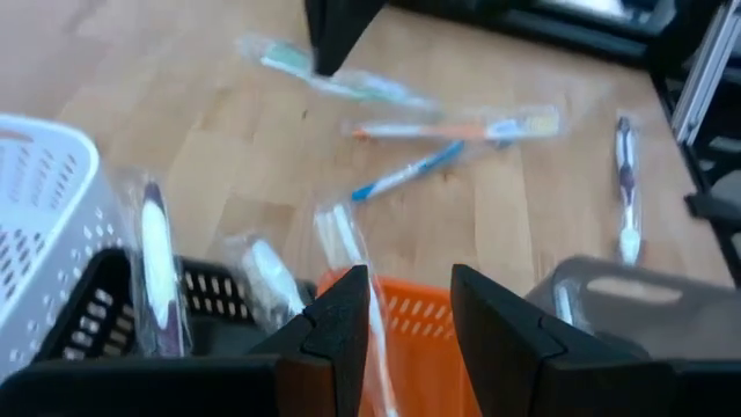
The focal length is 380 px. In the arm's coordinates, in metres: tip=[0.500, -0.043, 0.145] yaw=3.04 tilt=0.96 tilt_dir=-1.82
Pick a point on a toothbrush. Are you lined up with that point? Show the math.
Toothbrush: pixel (444, 158)
Going straight down, the gripper lands at: (343, 374)
Error right in the picture: about 0.075 m
Error up in the picture: about 0.170 m
Picture right, in the arm's axes = (cos(yaw), sin(yaw)) = (cos(3.04), sin(3.04)) = (-0.995, 0.101)
Picture up, in the arm's axes = (-sin(yaw), cos(yaw)) = (-0.101, -0.995)
Move = error right * picture right + error up * picture up = 0.075 * (-0.995, 0.101) + 0.170 * (-0.101, -0.995) = (-0.092, -0.162) m
Goal = tip + move = (0.500, -0.043) + (-0.092, -0.162) = (0.408, -0.205) m
Length of the move = sqrt((-0.092)^2 + (-0.162)^2) = 0.186 m
Lined up (within 0.02 m)? 0.186 >= 0.02, so no
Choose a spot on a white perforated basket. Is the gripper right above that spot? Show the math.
White perforated basket: pixel (63, 224)
Going straight down, the gripper lands at: (343, 374)
Error right in the picture: about -0.129 m
Error up in the picture: about 0.036 m
Picture right, in the arm's axes = (cos(yaw), sin(yaw)) = (cos(3.04), sin(3.04)) = (-0.995, 0.101)
Picture up, in the arm's axes = (-sin(yaw), cos(yaw)) = (-0.101, -0.995)
Move = error right * picture right + error up * picture up = -0.129 * (-0.995, 0.101) + 0.036 * (-0.101, -0.995) = (0.125, -0.049) m
Goal = tip + move = (0.500, -0.043) + (0.125, -0.049) = (0.625, -0.092) m
Length of the move = sqrt(0.125^2 + (-0.049)^2) = 0.134 m
Lined up (within 0.02 m)? 0.134 >= 0.02, so no
